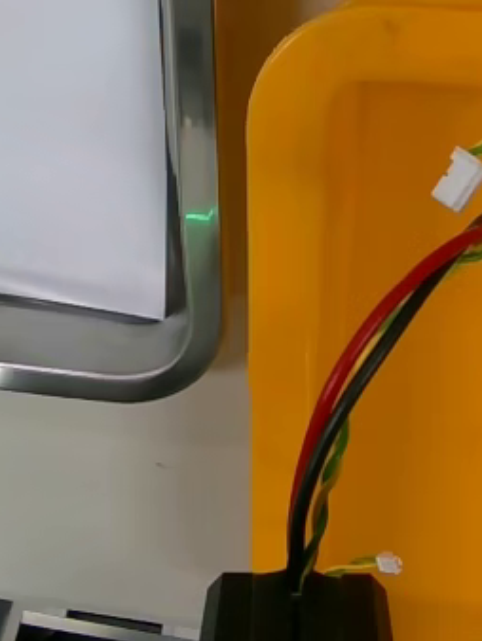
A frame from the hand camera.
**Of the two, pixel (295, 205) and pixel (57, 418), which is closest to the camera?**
pixel (295, 205)

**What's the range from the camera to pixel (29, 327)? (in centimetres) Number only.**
26.0

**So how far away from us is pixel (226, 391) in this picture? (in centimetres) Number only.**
28.2

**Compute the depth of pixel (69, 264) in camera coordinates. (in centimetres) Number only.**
25.8

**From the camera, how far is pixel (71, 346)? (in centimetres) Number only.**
25.3

